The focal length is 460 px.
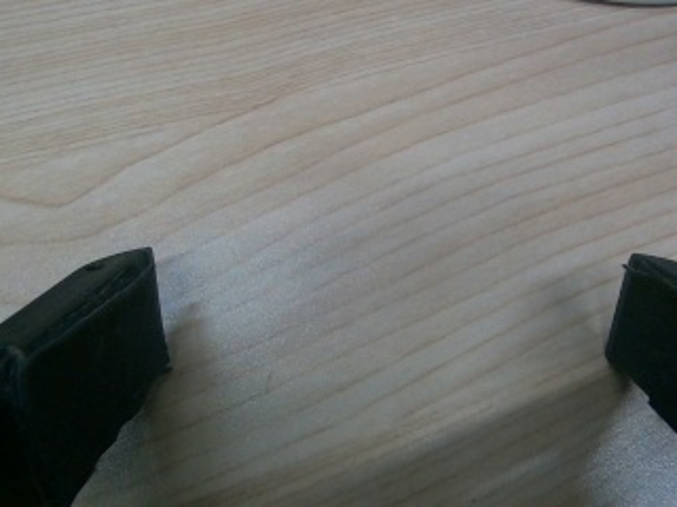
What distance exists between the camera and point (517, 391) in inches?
3.77

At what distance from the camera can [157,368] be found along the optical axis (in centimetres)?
9.0

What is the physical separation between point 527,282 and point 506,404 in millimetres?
29

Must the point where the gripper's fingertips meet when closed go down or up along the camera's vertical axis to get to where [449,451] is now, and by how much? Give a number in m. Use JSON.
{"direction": "down", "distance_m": 0.032}

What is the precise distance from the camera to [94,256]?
10.8cm

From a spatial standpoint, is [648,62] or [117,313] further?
[648,62]

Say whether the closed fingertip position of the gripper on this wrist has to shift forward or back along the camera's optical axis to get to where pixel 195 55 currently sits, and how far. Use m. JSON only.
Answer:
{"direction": "forward", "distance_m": 0.020}

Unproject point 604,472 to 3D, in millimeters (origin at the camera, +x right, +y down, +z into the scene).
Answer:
(53, 43, 90)

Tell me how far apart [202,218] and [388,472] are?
7.1 cm

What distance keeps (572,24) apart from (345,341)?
117mm

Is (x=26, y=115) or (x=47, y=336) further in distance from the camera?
(x=26, y=115)

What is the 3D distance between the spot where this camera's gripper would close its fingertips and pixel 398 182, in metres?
0.026

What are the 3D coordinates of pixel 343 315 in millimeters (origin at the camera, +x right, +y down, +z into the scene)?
(1, 14, 103)

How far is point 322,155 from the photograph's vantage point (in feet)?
0.393

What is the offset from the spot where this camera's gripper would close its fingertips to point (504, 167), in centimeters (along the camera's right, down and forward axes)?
(3.2, -3.0, 0.4)

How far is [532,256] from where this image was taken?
0.356ft

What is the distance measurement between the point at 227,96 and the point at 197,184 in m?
0.029

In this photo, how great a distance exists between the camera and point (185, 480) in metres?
0.089

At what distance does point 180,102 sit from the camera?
0.127 m

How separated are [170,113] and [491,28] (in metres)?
0.097

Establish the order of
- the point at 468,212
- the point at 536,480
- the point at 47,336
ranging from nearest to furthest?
the point at 47,336 → the point at 536,480 → the point at 468,212

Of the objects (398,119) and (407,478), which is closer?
(407,478)

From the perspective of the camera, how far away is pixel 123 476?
89 mm

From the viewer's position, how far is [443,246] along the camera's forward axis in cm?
10.9

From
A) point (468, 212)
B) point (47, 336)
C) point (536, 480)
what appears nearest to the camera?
point (47, 336)

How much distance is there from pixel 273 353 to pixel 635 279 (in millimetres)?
70

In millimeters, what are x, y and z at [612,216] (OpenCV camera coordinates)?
(68, -9, 113)
